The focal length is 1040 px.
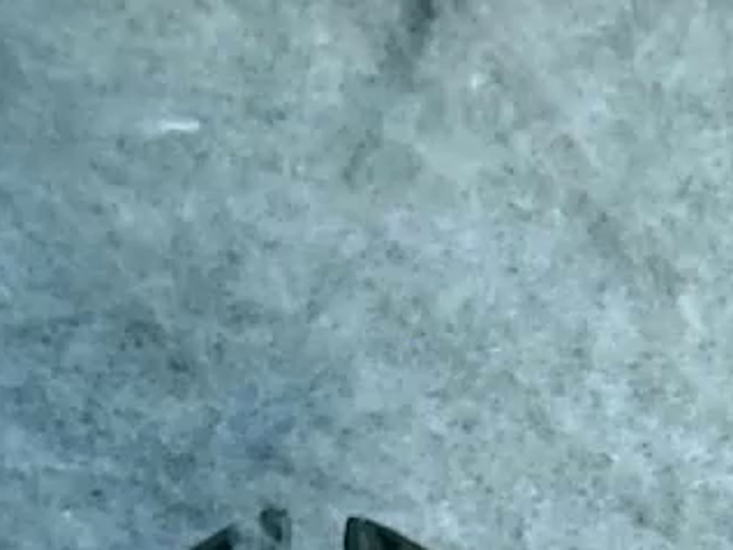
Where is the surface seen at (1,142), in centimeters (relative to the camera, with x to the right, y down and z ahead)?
(-4.4, -1.6, 13.0)

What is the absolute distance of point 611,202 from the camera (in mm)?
140

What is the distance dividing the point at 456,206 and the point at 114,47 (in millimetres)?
48

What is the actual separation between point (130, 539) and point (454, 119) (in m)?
0.067

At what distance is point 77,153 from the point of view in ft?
0.430

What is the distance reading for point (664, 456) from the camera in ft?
0.447

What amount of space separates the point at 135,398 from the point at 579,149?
2.61 inches

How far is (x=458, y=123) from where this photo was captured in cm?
13.9

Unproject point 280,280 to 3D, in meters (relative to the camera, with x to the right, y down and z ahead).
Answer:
(-0.011, 0.001, 0.132)

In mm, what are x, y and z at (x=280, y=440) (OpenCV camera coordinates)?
(-11, 21, 129)

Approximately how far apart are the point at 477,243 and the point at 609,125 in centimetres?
2.5

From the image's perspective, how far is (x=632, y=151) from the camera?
141 mm

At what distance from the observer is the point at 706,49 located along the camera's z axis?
14.5 centimetres

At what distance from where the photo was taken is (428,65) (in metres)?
0.139

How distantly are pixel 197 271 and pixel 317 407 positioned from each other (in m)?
0.023

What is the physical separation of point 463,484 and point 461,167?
1.63 inches

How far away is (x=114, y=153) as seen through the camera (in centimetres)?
13.2

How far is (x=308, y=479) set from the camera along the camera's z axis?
0.423ft
